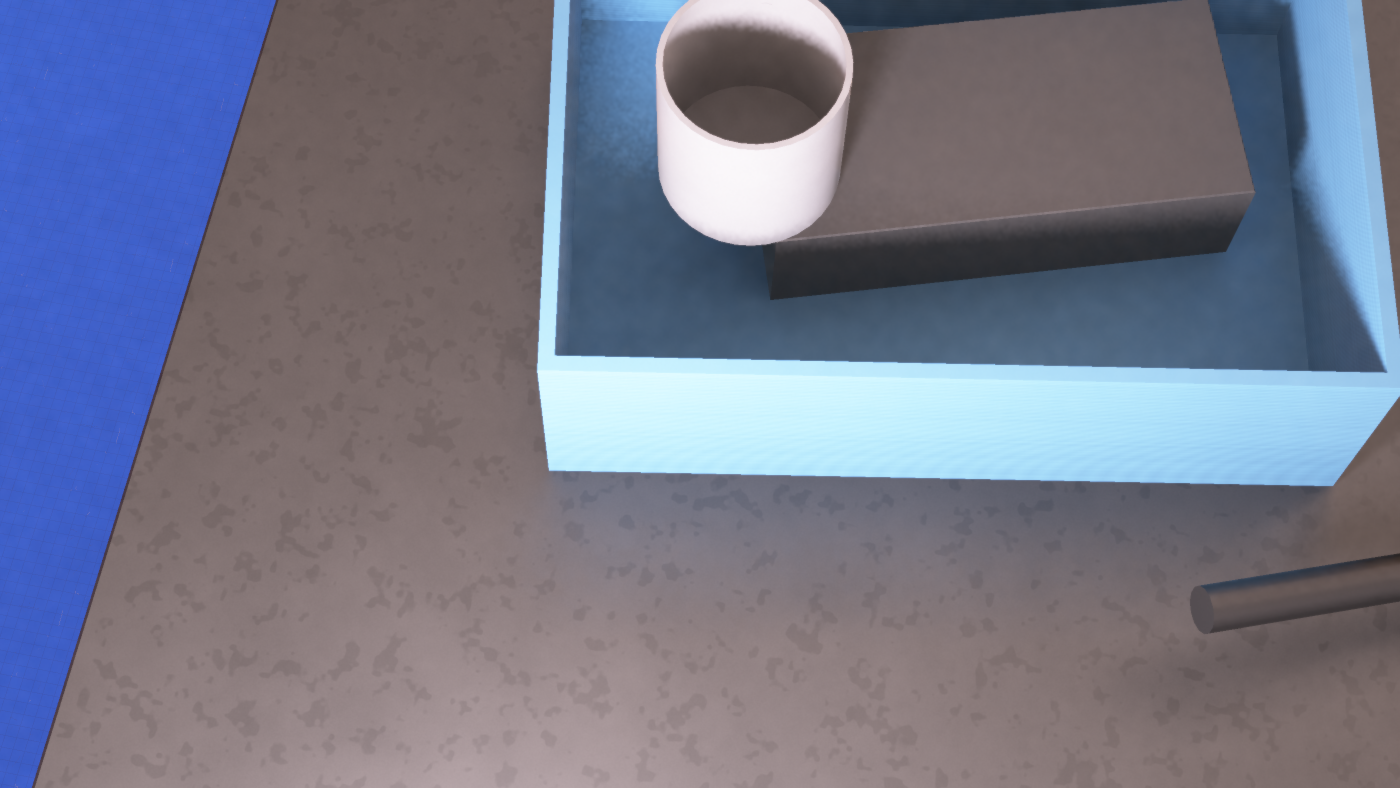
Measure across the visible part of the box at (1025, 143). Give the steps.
Actual size ≈ 19.4 cm
Edges: (842, 163), (1237, 121)
Size in the image = √((1237 - 842)² + (163 - 121)²) = 397 px
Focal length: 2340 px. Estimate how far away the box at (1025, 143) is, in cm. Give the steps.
Depth = focal length × actual size / size in the image = 2340 × 19.4 / 397 = 114.3 cm
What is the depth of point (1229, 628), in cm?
103.9
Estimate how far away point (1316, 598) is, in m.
1.045
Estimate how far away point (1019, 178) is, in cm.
112.3
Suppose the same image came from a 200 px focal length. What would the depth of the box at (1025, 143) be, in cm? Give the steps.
Depth = focal length × actual size / size in the image = 200 × 19.4 / 397 = 9.8 cm
